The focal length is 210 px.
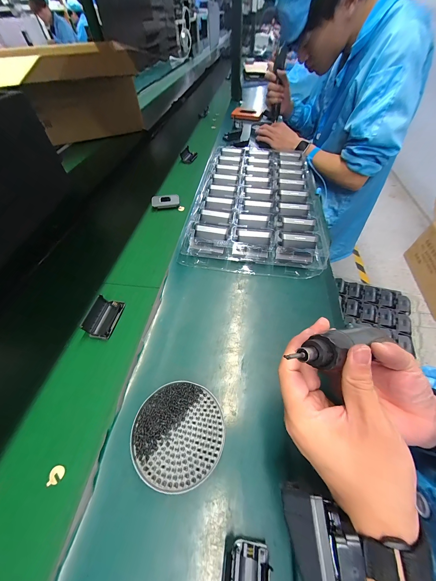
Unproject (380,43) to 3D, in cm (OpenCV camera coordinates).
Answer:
(37.7, -57.3, 49.8)

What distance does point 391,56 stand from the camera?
0.483 meters

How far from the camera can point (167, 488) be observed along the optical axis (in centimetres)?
24.1

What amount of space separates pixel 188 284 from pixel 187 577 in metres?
0.368

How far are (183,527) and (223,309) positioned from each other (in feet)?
0.924

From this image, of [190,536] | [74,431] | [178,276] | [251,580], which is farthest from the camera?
[178,276]

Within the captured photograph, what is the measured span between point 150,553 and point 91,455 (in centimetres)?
13.1

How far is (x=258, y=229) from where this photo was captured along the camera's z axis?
1.562 ft

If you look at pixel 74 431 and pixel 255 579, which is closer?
pixel 255 579

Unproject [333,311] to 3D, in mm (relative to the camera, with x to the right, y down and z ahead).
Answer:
(214, 39, 397)

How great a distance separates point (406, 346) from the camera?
2.436 ft

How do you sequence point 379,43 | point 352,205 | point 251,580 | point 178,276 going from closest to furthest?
point 251,580
point 178,276
point 379,43
point 352,205

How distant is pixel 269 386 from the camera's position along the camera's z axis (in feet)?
1.044

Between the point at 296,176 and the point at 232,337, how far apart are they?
0.514 m

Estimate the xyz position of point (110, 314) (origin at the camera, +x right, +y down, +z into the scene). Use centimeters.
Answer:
(-19.9, 4.4, 39.7)

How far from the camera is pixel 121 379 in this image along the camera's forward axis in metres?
0.364

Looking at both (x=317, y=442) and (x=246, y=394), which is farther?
(x=246, y=394)

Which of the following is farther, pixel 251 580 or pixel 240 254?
pixel 240 254

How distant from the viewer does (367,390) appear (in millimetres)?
165

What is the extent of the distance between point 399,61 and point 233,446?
0.841m

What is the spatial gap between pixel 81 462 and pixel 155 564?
5.57 inches

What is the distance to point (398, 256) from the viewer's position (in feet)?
5.108

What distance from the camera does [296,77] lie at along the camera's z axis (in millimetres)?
1166
